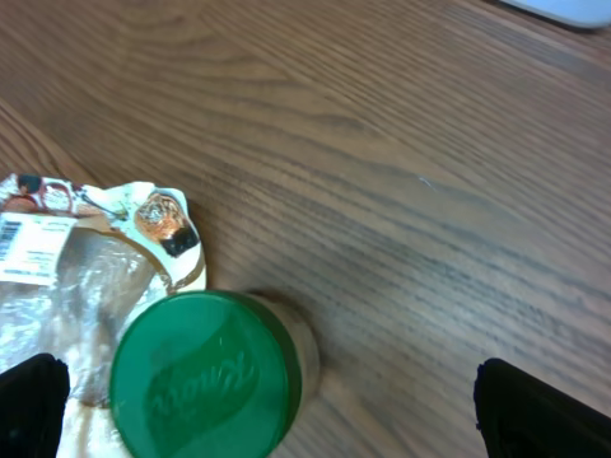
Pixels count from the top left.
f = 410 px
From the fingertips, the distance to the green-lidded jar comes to 5.2 centimeters.
